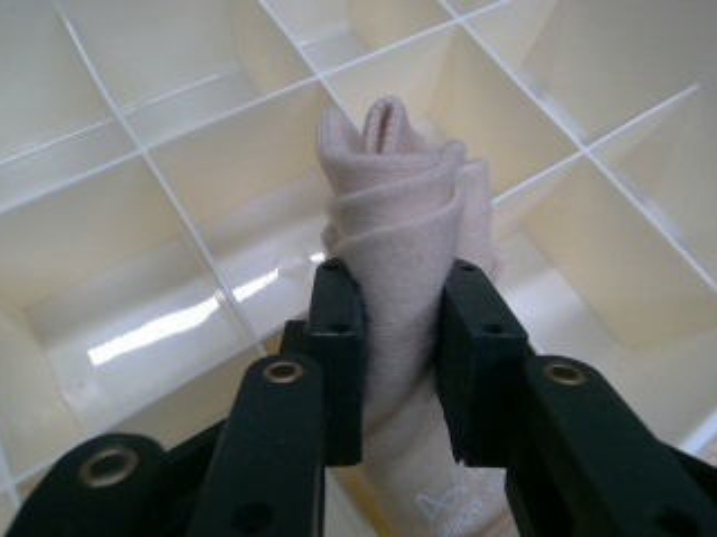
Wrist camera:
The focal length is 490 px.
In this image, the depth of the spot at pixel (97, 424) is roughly 14.4cm.
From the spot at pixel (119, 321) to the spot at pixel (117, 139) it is 7.3cm.
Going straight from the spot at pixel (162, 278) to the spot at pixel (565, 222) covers 14.1cm.
